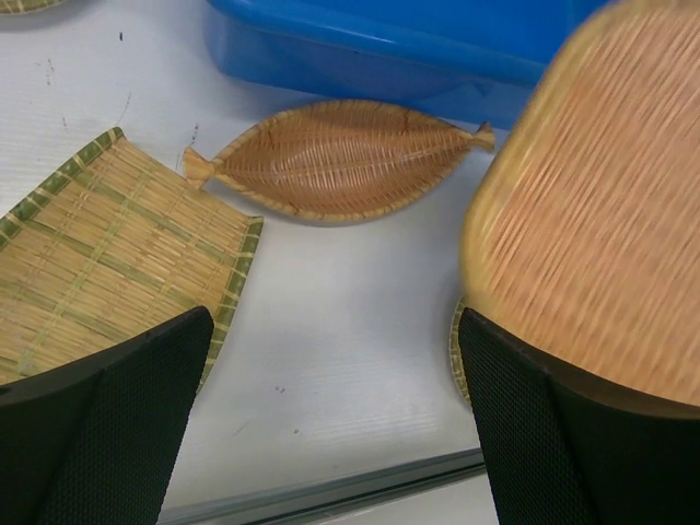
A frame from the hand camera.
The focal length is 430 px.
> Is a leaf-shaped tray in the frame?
yes
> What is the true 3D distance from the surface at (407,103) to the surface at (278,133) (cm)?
12.8 cm
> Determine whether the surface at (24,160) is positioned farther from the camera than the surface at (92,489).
yes
